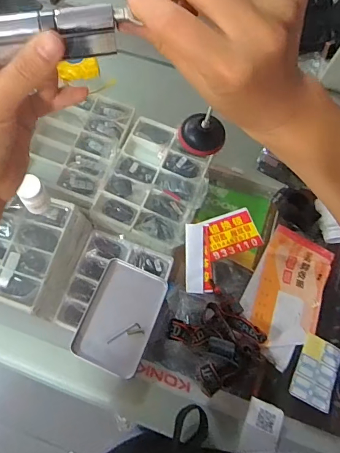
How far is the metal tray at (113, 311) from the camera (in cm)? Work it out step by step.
Edges: (142, 269), (98, 366)
Actual size ≈ 14.1 cm
Size in pixels = √((142 - 98)² + (366 - 269)²) = 107 px
Focal length ≈ 380 px
Distance = focal length × actual size / size in pixels = 380 × 14.1 / 107 = 50.1 cm
